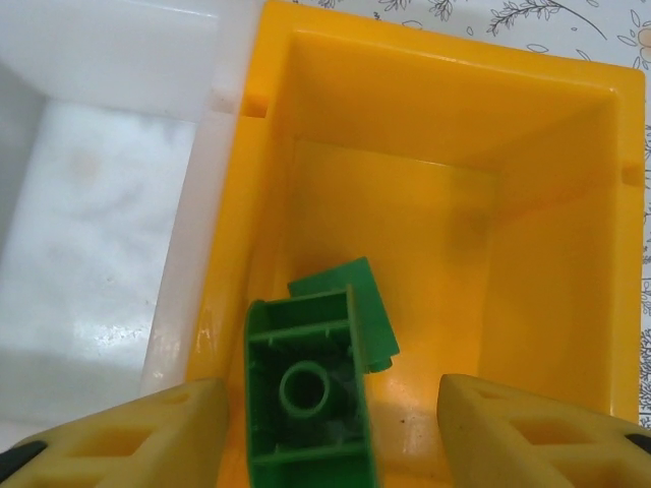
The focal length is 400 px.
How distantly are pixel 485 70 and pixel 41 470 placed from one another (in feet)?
0.460

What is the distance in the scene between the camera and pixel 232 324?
104 millimetres

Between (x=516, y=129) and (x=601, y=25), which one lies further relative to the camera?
(x=601, y=25)

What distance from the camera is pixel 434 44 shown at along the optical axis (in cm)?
11.9

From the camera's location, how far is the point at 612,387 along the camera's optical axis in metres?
0.110

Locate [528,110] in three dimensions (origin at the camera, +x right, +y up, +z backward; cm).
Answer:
(6.9, 4.6, -13.7)

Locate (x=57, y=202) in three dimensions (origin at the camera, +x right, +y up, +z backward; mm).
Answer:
(-125, 19, -181)

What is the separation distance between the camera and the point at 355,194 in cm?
18.7

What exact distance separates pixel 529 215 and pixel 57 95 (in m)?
0.217

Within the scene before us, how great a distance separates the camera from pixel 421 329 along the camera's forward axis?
0.592ft

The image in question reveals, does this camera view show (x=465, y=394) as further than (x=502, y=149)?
No

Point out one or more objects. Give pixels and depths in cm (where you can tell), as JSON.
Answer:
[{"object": "yellow bin", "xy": [427, 122], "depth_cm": 15.6}, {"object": "green brick", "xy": [308, 407]}, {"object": "white bin", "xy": [103, 183], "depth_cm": 18.4}]

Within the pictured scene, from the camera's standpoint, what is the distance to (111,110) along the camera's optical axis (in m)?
0.190

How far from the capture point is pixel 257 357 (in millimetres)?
101

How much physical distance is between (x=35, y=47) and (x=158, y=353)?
129 millimetres

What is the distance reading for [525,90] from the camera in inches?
4.98

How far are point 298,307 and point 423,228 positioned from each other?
3.67 inches

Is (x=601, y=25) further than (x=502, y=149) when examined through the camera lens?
Yes
